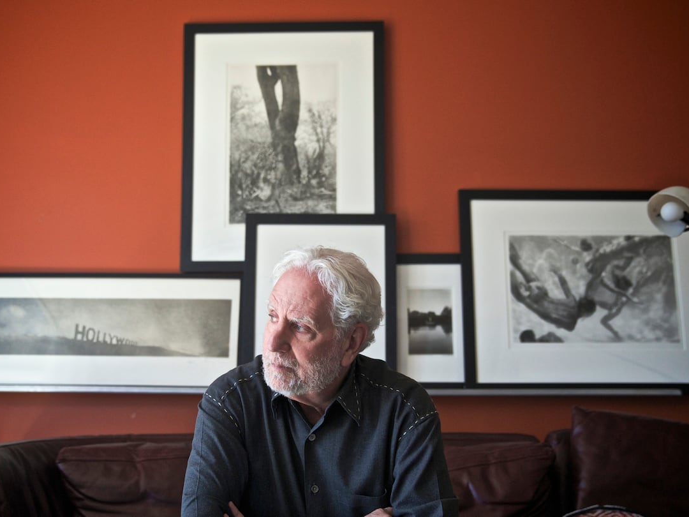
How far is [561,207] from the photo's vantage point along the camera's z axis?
9.69ft

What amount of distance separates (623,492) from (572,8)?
2.07m

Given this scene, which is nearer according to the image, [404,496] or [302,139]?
[404,496]

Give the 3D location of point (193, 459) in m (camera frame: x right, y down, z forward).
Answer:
(-0.38, 0.51, 1.71)

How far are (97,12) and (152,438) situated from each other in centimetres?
193

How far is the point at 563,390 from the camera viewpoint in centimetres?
282

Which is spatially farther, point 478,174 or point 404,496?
point 478,174

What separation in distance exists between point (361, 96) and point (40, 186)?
147 cm

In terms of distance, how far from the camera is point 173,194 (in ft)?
9.77

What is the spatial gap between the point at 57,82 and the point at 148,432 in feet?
5.30

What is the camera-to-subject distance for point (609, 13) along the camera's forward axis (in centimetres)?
311

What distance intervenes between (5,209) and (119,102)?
27.2 inches

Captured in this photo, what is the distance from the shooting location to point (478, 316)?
2879 millimetres

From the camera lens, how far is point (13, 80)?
3038 millimetres

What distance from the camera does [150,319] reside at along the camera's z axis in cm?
285

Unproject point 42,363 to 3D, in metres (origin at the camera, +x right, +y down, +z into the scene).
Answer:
(-1.26, 0.44, 2.81)

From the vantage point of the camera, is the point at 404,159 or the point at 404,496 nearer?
the point at 404,496

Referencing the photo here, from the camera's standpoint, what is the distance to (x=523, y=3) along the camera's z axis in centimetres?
312

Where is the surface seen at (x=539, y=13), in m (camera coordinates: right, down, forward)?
(0.88, -1.11, 3.11)

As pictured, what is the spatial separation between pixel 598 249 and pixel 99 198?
7.10 ft

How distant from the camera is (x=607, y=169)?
9.89 feet
